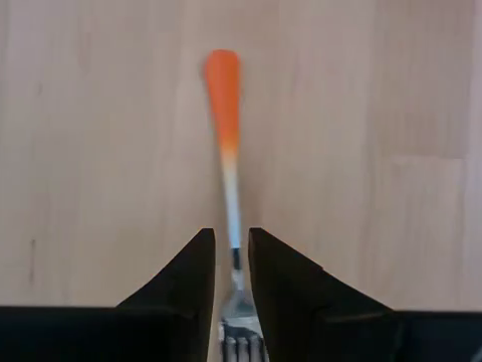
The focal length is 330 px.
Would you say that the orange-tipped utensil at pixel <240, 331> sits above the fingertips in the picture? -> No.
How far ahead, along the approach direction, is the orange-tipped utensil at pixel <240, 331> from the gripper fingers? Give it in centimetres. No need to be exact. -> 2cm more.
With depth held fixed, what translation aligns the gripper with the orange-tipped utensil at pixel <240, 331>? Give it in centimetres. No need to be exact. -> Slide 1cm to the right and 6cm down.
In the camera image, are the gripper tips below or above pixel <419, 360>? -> The gripper tips appear above pixel <419, 360> in the camera image.
